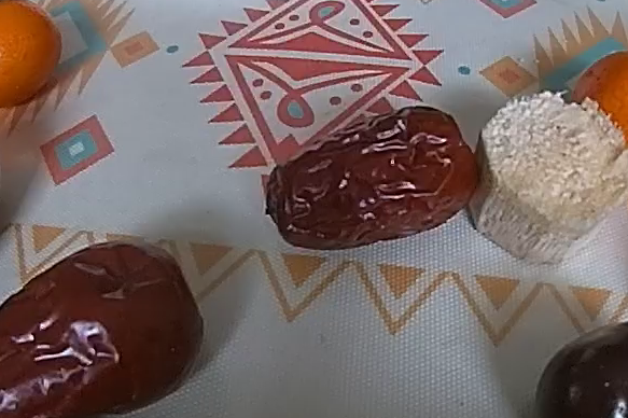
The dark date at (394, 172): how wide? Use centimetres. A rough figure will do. ~2 centimetres
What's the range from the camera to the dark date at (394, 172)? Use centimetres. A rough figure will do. ~12 centimetres
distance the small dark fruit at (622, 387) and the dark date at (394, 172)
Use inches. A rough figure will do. ~2 inches
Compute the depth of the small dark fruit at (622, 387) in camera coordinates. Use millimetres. ~96 millimetres
